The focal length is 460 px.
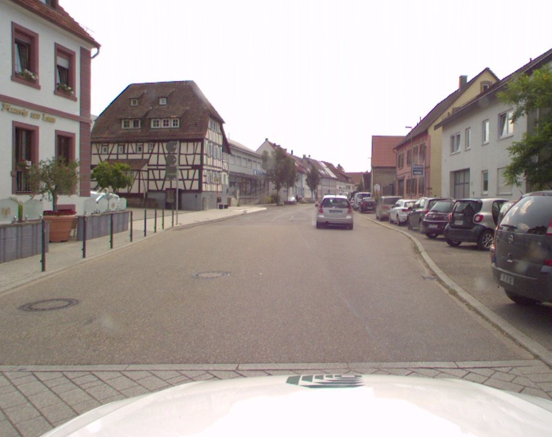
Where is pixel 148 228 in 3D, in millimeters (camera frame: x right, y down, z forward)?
(-5720, 400, 22038)

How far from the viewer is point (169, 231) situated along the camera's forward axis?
20681mm

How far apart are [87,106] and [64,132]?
2.04 metres

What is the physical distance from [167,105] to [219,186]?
9.34 m

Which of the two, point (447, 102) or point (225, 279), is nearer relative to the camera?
point (225, 279)

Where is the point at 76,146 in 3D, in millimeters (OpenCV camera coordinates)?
(-8129, -2954, 19914)

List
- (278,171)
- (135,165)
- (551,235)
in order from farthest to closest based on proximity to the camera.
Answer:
(278,171)
(135,165)
(551,235)

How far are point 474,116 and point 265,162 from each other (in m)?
44.6

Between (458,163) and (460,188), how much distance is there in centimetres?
183

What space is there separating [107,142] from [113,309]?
42495mm

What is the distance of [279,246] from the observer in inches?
562

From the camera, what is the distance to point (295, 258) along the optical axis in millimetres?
11589

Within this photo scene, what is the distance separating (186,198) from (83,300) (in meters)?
36.7

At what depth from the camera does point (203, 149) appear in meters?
42.6

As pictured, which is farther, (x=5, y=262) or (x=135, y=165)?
(x=135, y=165)

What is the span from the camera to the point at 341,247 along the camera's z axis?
45.9ft

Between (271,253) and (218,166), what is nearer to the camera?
(271,253)

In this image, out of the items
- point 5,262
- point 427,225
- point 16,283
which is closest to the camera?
point 16,283

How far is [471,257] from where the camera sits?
11.6m

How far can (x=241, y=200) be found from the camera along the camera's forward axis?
68458 mm

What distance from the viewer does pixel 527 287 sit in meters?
5.06

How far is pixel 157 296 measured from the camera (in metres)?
7.46

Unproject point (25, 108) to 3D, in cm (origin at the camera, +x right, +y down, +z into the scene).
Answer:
(-871, -384, 1705)
